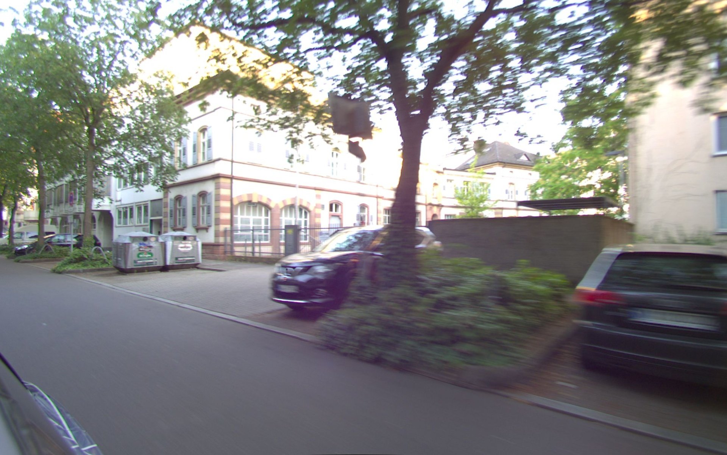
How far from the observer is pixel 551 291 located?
555 cm

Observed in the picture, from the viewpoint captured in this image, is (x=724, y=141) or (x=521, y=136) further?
(x=724, y=141)

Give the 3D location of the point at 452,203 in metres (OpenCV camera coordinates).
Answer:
(10.09, -2.30, 40.13)

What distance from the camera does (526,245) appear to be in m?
10.0

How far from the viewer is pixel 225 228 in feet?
66.4

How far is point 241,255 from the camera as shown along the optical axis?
69.1ft

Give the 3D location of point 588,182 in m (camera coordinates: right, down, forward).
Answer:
(16.35, -3.02, 26.77)

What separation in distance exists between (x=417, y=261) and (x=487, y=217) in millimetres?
6077

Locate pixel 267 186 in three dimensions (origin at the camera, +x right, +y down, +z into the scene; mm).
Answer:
(-5346, -2274, 22475)

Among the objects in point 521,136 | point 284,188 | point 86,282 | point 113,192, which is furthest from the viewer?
point 113,192

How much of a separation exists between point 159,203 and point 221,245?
8.60m

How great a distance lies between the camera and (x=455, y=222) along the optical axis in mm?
40275

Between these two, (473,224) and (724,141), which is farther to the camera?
(724,141)

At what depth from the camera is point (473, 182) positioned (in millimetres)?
41539

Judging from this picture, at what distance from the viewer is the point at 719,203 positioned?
1373 centimetres

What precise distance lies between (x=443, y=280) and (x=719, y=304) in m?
2.90

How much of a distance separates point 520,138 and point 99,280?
47.0 ft

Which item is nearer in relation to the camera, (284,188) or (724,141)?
(724,141)

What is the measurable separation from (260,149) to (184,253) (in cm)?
838

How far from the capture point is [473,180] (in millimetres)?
41503

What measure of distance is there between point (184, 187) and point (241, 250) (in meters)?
5.63

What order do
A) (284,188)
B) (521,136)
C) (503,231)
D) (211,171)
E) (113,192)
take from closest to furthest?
(521,136) → (503,231) → (211,171) → (284,188) → (113,192)

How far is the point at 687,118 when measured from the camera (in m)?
14.3
